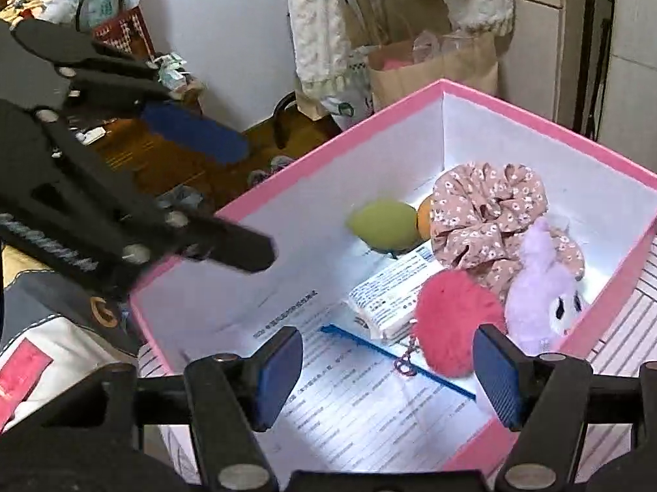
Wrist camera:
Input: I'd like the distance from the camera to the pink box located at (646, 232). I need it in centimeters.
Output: 24.3 centimeters or so.
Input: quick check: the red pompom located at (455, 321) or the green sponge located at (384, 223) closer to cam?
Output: I'd say the red pompom.
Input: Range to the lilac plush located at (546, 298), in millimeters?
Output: Roughly 269 millimeters from the viewpoint.
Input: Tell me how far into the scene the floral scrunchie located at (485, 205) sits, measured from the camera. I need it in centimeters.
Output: Roughly 31.1 centimeters from the viewpoint.
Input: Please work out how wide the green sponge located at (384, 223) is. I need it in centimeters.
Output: The green sponge located at (384, 223): about 5.1 centimeters.
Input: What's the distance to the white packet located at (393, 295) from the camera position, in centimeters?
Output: It's about 31.0 centimeters away.
